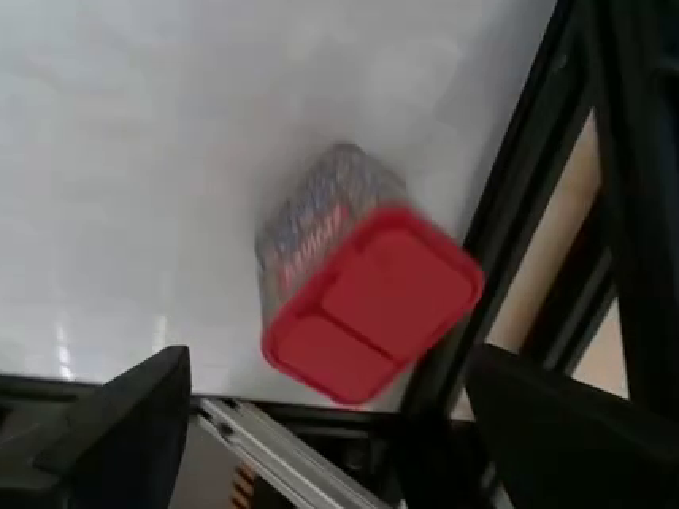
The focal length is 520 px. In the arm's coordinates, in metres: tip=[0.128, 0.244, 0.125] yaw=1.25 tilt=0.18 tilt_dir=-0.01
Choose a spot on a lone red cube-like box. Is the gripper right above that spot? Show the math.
Lone red cube-like box: pixel (367, 302)
Spot straight below the gripper: (314, 259)
Error right in the image ≈ 0.015 m
Error up in the image ≈ -0.012 m
Image right, in the arm's axes = (cos(yaw), sin(yaw)) = (cos(1.25), sin(1.25)) = (0.315, 0.949)
Image up, in the arm's axes = (-sin(yaw), cos(yaw)) = (-0.949, 0.315)
Move = error right × image right + error up × image up = 0.015 × (0.315, 0.949) + (-0.012) × (-0.949, 0.315) = (0.016, 0.010) m
Goal = tip + move = (0.128, 0.244) + (0.016, 0.010) = (0.144, 0.254) m
Length of the move = √(0.016² + 0.010²) = 0.019 m
Lined up (within 0.02 m)? 0.019 < 0.02, so yes
